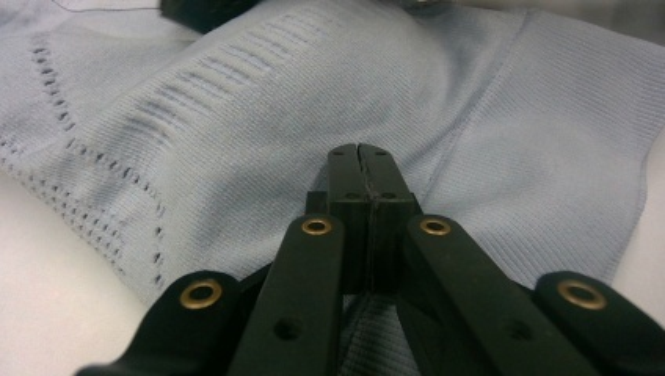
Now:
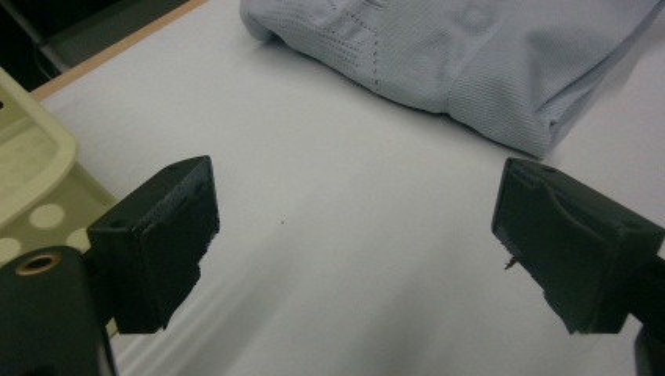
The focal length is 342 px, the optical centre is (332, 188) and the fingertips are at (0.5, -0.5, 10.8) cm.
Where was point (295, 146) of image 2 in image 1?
out of view
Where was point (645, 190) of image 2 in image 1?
out of view
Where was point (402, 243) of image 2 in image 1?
out of view
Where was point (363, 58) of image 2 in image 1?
[132, 261]
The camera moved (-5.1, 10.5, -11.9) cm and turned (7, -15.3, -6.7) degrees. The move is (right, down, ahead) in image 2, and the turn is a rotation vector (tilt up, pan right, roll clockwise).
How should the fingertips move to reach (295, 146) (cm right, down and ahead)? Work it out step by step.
In image 1: out of view, so can't triangulate
Depth ≈ 21.5 cm
Right of the camera = (x - centre x) · depth / focal length = (295 - 332) · 21.5 / 342 = -2.3 cm
Down from the camera = (y - centre y) · depth / focal length = (146 - 188) · 21.5 / 342 = -2.6 cm
From the fingertips = (right, down, depth) - fingertips = (-2.3, -2.6, 21.5) - (0.5, -0.5, 10.8) = (-2.8, -2.1, 10.7) cm
If I closed now, would that point be between the fingertips? no
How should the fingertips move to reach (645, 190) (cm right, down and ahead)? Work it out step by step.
In image 1: out of view, so can't triangulate
Depth ≈ 15.2 cm
Right of the camera ≈ 14.1 cm
Down from the camera ≈ 0.1 cm
From the fingertips = (right, down, depth) - fingertips = (14.1, 0.1, 15.2) - (0.5, -0.5, 10.8) = (13.6, 0.6, 4.4) cm
If I closed now, would that point be between the fingertips? no
